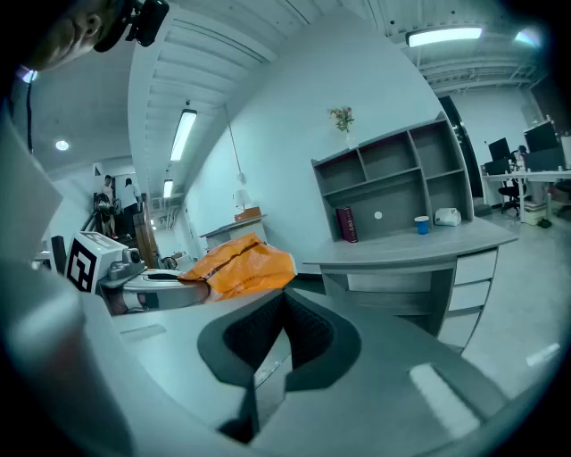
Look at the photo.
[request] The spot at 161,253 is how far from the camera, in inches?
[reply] 146.3 inches
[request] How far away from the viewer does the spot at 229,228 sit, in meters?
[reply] 0.964 meters
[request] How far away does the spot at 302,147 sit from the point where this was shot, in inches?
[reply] 40.4 inches
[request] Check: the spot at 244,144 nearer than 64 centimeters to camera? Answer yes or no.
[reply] No
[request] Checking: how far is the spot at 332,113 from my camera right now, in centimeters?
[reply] 64.9 centimeters
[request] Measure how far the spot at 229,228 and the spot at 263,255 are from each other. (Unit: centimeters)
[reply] 88.7 centimeters
